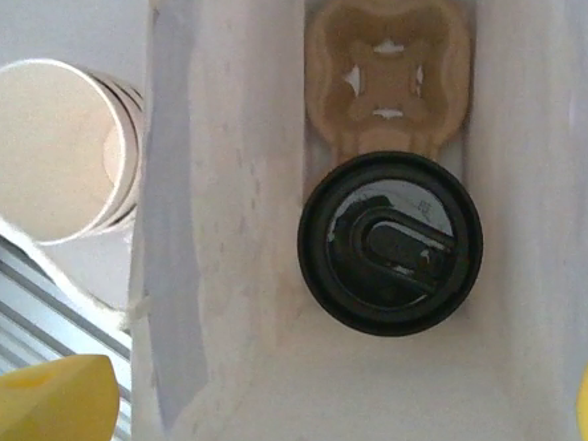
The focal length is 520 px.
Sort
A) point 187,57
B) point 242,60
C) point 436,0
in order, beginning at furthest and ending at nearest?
point 436,0 > point 242,60 > point 187,57

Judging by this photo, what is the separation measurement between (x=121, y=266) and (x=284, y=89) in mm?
216

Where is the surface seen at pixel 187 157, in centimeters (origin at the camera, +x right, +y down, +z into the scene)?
(-3.3, -2.0, 16.8)

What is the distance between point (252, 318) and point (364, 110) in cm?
18.8

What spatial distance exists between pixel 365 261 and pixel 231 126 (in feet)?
0.278

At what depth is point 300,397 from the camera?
0.710 ft

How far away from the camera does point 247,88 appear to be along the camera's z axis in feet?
0.767

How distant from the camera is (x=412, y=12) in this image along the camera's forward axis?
32.1cm

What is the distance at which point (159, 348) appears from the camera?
0.146 m

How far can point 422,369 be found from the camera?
23.5 cm

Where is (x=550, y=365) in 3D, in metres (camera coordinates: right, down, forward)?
(0.083, 0.047, 0.165)

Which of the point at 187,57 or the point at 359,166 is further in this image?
the point at 359,166

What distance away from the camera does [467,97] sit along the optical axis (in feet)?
1.063

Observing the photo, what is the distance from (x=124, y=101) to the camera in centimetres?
26.0

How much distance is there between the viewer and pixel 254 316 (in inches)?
9.65

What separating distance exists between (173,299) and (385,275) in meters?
0.111

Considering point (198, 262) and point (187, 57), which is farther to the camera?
point (198, 262)
